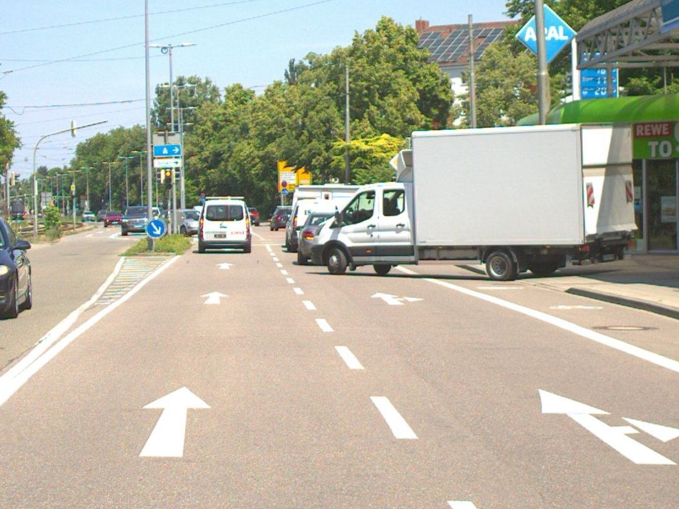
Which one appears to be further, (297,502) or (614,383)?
(614,383)

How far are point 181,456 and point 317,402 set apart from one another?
12.0ft

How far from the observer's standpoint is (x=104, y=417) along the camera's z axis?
1492 cm

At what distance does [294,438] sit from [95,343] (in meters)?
9.38

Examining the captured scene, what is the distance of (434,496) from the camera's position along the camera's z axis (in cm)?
1097

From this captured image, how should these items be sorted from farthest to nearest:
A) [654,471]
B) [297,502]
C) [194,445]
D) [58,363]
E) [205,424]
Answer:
[58,363]
[205,424]
[194,445]
[654,471]
[297,502]

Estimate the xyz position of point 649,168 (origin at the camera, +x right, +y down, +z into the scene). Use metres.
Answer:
(6.78, -1.89, 46.58)

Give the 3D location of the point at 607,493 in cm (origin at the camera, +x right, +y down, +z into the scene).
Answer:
(144, 128, 1145)

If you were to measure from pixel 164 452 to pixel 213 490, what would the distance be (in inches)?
70.0

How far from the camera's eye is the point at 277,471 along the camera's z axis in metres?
12.0

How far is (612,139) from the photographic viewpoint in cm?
4536

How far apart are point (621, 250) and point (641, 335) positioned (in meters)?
21.6

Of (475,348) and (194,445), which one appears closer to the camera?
(194,445)

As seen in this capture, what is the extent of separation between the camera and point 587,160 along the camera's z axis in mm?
45325

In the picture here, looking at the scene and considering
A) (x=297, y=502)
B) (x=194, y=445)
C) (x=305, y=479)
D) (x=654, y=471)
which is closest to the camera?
(x=297, y=502)

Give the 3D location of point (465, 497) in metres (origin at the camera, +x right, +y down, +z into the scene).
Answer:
(0.66, 1.27, 11.15)

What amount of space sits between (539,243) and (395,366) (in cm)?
2680

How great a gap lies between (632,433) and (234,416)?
9.25 ft

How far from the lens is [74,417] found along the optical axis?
48.7ft

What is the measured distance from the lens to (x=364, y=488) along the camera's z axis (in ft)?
37.0

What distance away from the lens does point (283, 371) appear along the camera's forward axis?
63.7 ft

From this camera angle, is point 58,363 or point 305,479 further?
point 58,363

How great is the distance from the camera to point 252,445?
13336 millimetres
